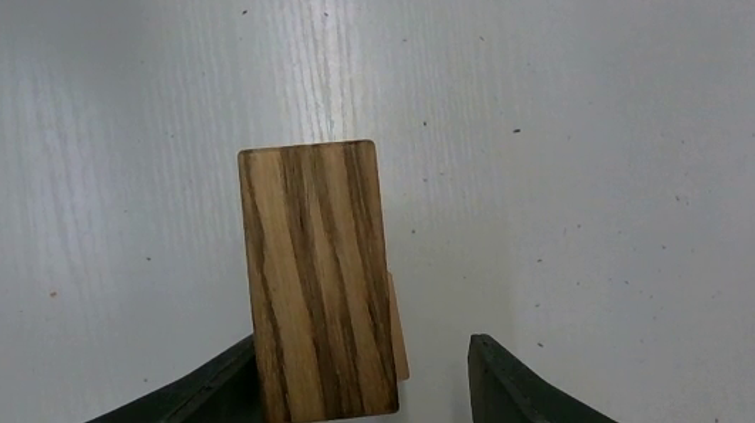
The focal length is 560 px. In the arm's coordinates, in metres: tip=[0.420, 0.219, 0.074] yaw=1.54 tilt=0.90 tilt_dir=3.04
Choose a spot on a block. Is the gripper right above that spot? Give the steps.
Block: at (317, 274)
Spot straight below the gripper: (370, 345)
Offset right in the picture ≈ -0.013 m
Offset up in the picture ≈ 0.018 m
Picture right, in the arm's axes = (cos(yaw), sin(yaw)) = (cos(1.54), sin(1.54)) = (0.031, 1.000)
Picture up, in the arm's axes = (-sin(yaw), cos(yaw)) = (-1.000, 0.031)
Move = offset right × picture right + offset up × picture up = -0.013 × (0.031, 1.000) + 0.018 × (-1.000, 0.031) = (-0.018, -0.012) m
Target = tip + move = (0.420, 0.219) + (-0.018, -0.012) = (0.402, 0.207) m
Distance to move = √((-0.018)² + (-0.012)²) = 0.022 m
Lined up (within 0.02 m)? 0.022 ≥ 0.02, so no
